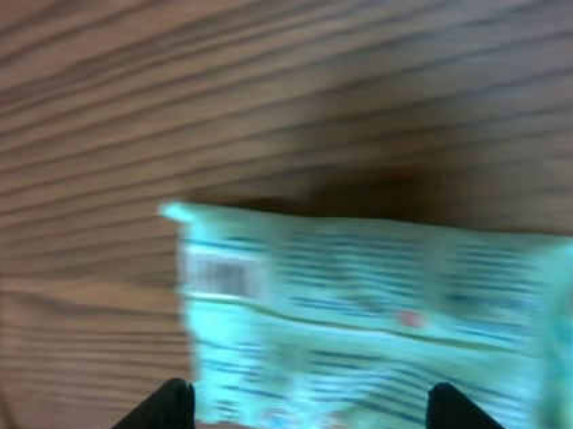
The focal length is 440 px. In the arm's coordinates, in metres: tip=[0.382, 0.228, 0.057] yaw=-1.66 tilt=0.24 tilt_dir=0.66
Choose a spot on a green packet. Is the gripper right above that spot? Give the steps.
Green packet: pixel (350, 311)
Where the gripper would land: (344, 325)
Offset right in the image ~ 0.003 m
Offset up in the image ~ 0.004 m
Image right, in the arm's axes = (cos(yaw), sin(yaw)) = (cos(-1.66), sin(-1.66)) = (-0.089, -0.996)
Image up, in the arm's axes = (-sin(yaw), cos(yaw)) = (0.996, -0.089)
Move = offset right * image right + offset up * image up = 0.003 * (-0.089, -0.996) + 0.004 * (0.996, -0.089) = (0.004, -0.003) m
Goal = tip + move = (0.382, 0.228) + (0.004, -0.003) = (0.386, 0.225) m
Length of the move = sqrt(0.004**2 + (-0.003)**2) = 0.005 m
Lined up (within 0.02 m)? 0.005 < 0.02, so yes
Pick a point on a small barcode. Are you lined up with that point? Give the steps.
Small barcode: pixel (222, 276)
Where the gripper would land: (344, 325)
Offset right in the image ~ -0.039 m
Offset up in the image ~ 0.012 m
Image right, in the arm's axes = (cos(yaw), sin(yaw)) = (cos(-1.66), sin(-1.66)) = (-0.089, -0.996)
Image up, in the arm's axes = (-sin(yaw), cos(yaw)) = (0.996, -0.089)
Move = offset right * image right + offset up * image up = -0.039 * (-0.089, -0.996) + 0.012 * (0.996, -0.089) = (0.015, 0.038) m
Goal = tip + move = (0.382, 0.228) + (0.015, 0.038) = (0.397, 0.266) m
Length of the move = sqrt(0.015**2 + 0.038**2) = 0.041 m
Lined up (within 0.02 m)? 0.041 >= 0.02, so no
